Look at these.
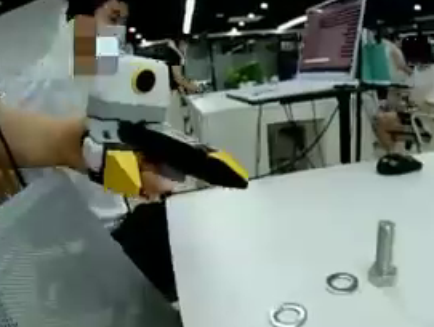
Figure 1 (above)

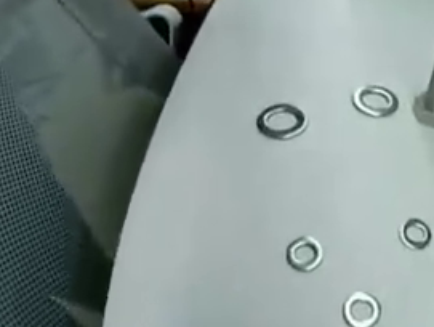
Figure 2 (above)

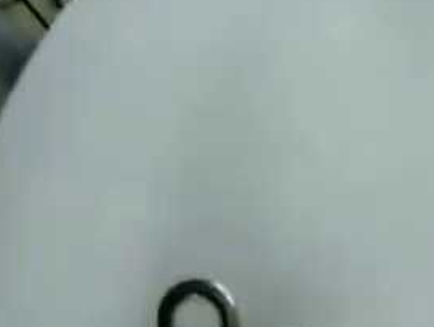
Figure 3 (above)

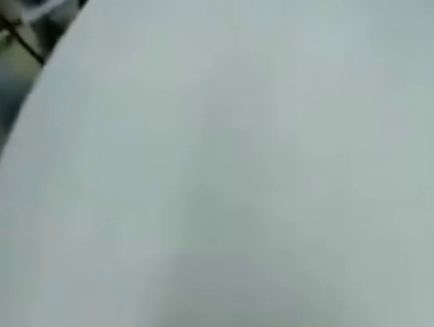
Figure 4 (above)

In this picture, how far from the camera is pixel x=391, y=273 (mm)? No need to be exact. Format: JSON {"estimate_mm": 131}
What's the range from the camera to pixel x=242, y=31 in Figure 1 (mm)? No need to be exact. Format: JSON {"estimate_mm": 5028}
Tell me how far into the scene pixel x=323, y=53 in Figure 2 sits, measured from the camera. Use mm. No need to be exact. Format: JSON {"estimate_mm": 281}
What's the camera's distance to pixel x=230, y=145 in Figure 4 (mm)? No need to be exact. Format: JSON {"estimate_mm": 176}
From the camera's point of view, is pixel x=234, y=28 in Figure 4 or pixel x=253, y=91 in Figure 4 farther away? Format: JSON {"estimate": "pixel x=234, y=28 in Figure 4"}
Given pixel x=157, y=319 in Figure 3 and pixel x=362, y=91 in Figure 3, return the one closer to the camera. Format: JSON {"estimate": "pixel x=157, y=319 in Figure 3"}
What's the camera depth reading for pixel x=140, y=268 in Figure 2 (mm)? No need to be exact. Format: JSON {"estimate_mm": 183}
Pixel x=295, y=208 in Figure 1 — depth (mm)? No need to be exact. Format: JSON {"estimate_mm": 522}
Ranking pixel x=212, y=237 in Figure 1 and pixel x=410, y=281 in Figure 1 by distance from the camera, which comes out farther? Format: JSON {"estimate": "pixel x=212, y=237 in Figure 1"}
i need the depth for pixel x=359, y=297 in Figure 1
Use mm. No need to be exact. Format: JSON {"estimate_mm": 291}
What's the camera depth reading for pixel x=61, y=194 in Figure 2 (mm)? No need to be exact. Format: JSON {"estimate_mm": 221}
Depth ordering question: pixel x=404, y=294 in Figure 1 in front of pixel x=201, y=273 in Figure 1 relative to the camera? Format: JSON {"estimate": true}
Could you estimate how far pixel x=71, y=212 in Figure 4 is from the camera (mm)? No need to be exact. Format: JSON {"estimate_mm": 175}
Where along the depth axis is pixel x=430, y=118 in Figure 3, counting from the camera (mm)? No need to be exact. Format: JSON {"estimate_mm": 157}
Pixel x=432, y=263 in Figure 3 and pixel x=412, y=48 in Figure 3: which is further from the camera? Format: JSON {"estimate": "pixel x=412, y=48 in Figure 3"}
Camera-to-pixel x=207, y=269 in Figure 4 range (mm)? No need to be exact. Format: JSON {"estimate_mm": 147}
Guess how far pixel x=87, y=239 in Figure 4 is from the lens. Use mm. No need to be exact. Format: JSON {"estimate_mm": 166}
